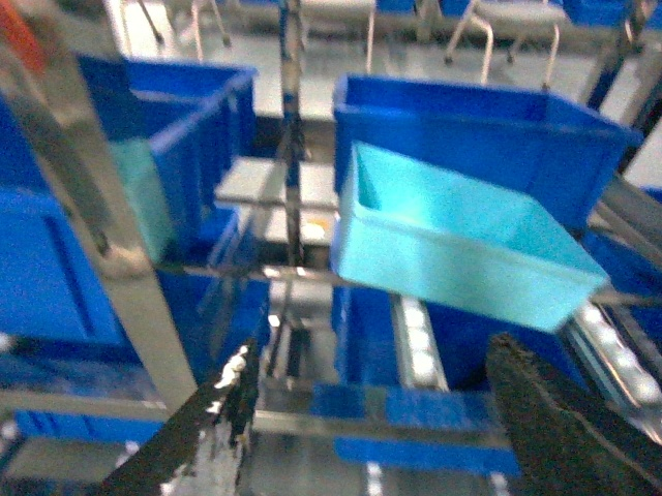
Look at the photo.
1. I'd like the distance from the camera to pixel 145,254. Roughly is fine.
The camera is 24 cm from pixel 145,254.
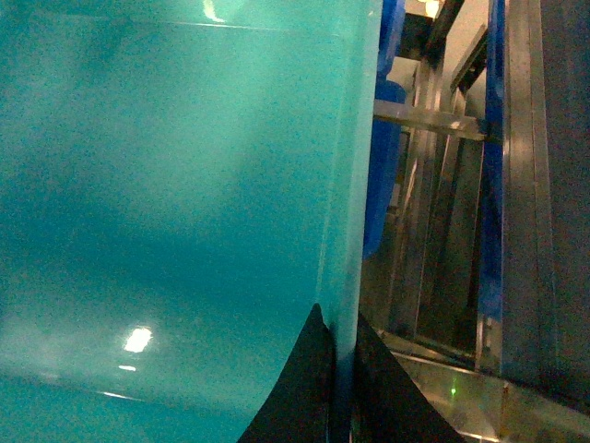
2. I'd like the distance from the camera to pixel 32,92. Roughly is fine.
The camera is 23 cm from pixel 32,92.
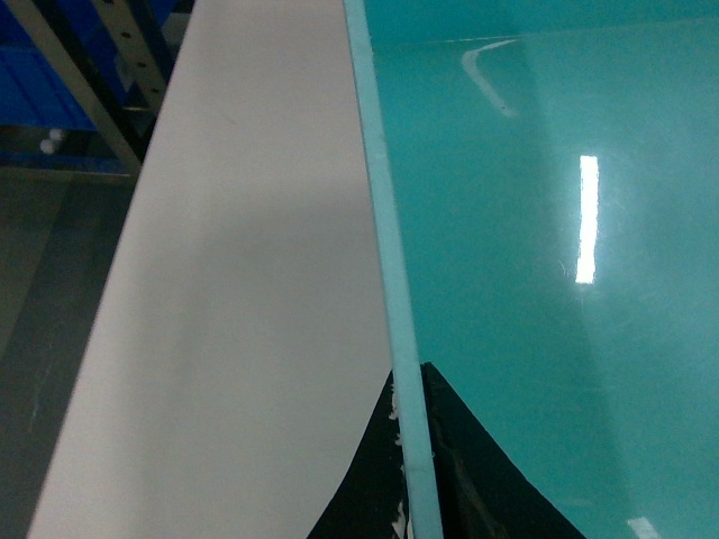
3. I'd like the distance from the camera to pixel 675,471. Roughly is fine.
The camera is 15 cm from pixel 675,471.
